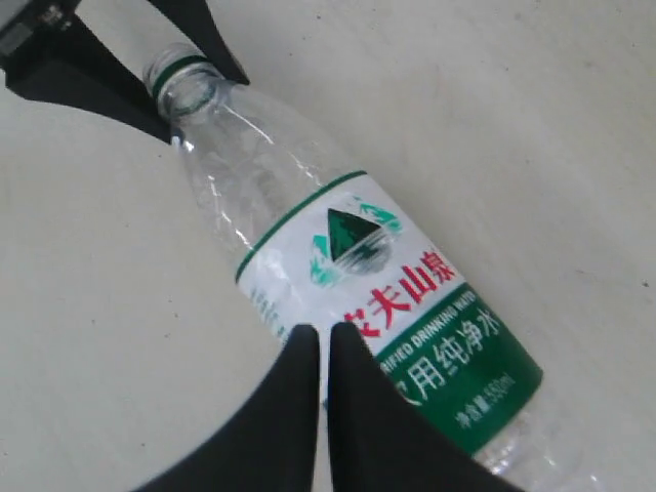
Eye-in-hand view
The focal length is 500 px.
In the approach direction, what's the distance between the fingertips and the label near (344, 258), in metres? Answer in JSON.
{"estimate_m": 0.050}
